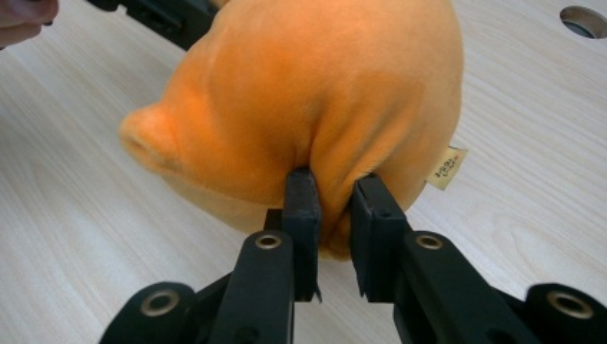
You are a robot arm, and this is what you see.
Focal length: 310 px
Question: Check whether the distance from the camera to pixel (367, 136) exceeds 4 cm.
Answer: Yes

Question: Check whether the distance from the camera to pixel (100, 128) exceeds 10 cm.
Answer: Yes

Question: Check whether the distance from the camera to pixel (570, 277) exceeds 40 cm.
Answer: No

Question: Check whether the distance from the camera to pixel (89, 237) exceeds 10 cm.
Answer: Yes

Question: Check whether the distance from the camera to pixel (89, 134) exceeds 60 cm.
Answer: No

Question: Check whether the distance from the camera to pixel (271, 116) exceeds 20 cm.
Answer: No

